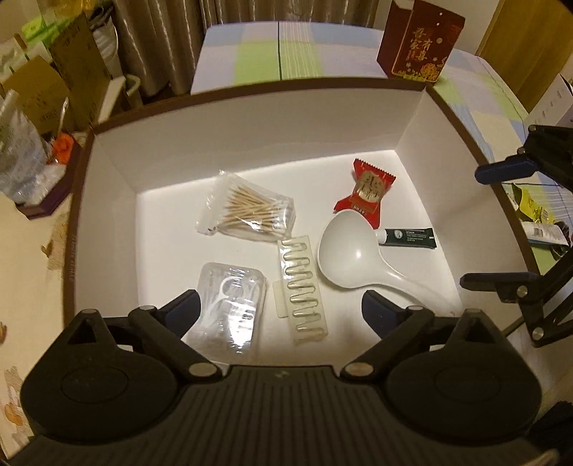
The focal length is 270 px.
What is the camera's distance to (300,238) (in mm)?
262

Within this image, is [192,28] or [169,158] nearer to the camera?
[169,158]

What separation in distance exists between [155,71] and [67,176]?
1023 mm

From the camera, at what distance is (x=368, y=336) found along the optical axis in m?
0.23

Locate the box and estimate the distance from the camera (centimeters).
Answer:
(251, 118), 22.6 centimeters

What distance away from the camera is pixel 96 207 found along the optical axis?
0.18 meters

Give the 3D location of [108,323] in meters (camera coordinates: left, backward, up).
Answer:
(0.060, -0.075, -0.033)

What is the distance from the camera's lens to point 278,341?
0.22 metres

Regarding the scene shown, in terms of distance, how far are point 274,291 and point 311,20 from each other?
147.2cm

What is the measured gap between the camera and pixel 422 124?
24.7 cm

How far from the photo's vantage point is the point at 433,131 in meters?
0.23

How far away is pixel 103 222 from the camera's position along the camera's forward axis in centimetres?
18.9

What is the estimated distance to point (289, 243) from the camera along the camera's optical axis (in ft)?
0.85

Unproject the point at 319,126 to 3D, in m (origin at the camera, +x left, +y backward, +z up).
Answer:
(-0.038, -0.254, 0.103)

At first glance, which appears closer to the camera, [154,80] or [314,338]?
[314,338]

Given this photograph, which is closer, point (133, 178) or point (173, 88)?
point (133, 178)

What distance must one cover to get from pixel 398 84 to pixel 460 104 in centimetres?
28.7

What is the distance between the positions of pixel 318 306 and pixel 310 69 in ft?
1.18
